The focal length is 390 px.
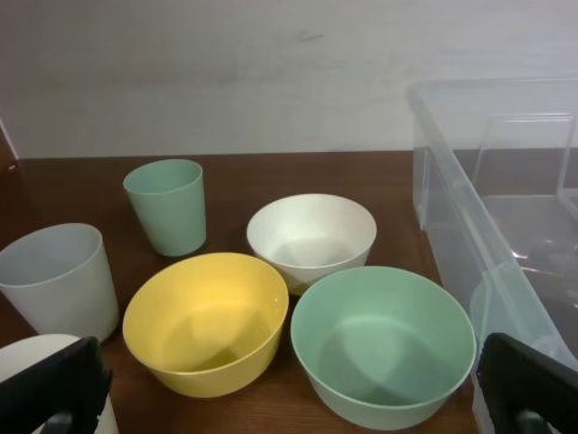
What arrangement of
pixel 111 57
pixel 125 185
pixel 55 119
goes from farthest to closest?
pixel 55 119
pixel 111 57
pixel 125 185

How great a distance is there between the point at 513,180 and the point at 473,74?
177mm

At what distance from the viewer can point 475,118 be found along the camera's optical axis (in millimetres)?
428

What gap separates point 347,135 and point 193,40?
0.264 meters

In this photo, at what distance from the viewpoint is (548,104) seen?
41.3 centimetres

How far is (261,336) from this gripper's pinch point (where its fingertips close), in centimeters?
21.1

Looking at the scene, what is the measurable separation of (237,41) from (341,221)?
1.039 feet

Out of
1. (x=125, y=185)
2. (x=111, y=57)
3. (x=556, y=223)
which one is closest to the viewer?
(x=125, y=185)

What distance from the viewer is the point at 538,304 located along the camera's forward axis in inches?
6.57

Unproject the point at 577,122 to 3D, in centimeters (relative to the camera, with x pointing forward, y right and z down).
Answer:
(42.0, 31.8, -10.4)

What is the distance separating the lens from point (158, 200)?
1.191 feet

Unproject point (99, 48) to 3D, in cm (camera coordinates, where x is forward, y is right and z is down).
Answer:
(57.5, -27.8, -24.6)

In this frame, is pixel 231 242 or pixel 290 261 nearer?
pixel 290 261

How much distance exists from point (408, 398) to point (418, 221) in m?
0.229

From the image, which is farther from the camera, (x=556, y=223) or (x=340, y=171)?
(x=340, y=171)

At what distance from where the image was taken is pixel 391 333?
30.7 centimetres

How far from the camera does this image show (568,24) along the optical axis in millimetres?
496

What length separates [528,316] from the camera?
167mm

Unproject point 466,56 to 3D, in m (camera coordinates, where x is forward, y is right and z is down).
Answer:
(0.530, 0.245, -0.221)

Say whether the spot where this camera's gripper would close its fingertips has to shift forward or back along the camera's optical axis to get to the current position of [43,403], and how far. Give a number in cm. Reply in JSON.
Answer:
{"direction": "back", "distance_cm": 2.2}

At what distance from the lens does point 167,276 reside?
11.49 inches

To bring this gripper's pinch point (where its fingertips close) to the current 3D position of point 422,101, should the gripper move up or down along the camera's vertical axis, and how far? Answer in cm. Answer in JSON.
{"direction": "up", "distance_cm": 14.9}

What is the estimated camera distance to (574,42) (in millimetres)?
507

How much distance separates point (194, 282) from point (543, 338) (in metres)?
0.233

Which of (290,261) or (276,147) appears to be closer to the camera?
(290,261)

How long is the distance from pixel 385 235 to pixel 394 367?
172 millimetres

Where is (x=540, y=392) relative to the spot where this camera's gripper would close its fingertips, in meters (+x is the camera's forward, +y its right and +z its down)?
(-0.023, 0.046, -0.001)
